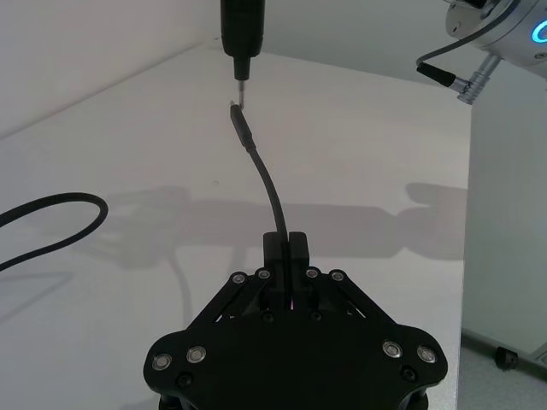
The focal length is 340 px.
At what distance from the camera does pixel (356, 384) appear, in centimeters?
About 8.9 centimeters from the camera.

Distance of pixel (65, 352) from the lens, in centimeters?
Maybe 21.3 centimeters.

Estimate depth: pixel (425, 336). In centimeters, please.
Depth: 10.4 centimeters.

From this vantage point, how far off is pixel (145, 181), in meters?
About 0.350 meters.

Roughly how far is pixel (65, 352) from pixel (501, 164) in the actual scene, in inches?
Close to 28.6 inches.

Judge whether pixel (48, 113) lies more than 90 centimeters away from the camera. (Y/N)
N.

